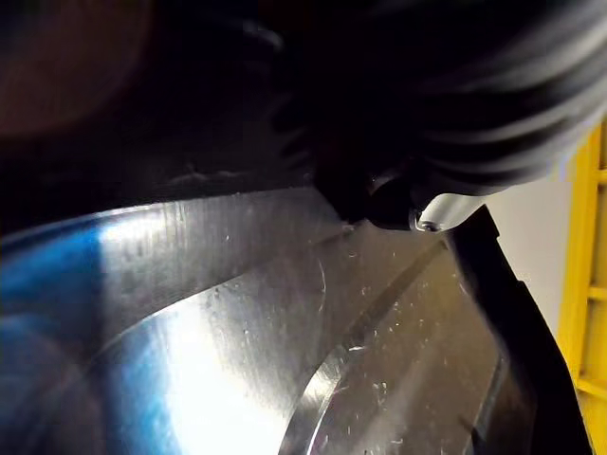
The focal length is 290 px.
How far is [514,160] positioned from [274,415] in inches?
3.87

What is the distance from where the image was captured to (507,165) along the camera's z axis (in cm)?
7.1

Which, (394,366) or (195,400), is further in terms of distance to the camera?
(394,366)

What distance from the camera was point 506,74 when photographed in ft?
0.21

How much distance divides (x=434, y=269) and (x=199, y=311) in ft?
0.38

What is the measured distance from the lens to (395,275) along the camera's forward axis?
0.419ft

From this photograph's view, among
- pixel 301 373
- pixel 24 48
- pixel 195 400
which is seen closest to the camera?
pixel 24 48

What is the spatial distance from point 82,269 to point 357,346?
9.2cm

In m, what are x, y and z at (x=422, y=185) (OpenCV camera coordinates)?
(0.032, -0.015, 0.081)

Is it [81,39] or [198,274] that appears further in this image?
[198,274]

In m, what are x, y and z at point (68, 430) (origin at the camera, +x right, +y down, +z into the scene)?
(-0.056, 0.045, 0.066)

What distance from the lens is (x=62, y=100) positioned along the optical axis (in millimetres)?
70

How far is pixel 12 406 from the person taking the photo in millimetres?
61

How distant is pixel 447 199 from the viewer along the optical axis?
0.262 feet

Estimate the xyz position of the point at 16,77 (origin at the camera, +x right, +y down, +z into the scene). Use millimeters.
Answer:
(-66, -36, 64)

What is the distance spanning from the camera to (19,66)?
0.208ft

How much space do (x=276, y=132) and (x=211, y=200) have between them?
0.113ft

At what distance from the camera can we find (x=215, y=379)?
0.09 meters

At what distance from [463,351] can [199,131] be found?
6.83 inches

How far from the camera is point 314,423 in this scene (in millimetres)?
93

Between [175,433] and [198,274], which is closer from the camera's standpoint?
[175,433]

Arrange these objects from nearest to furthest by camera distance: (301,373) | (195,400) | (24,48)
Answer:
1. (24,48)
2. (195,400)
3. (301,373)

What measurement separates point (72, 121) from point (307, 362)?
103mm
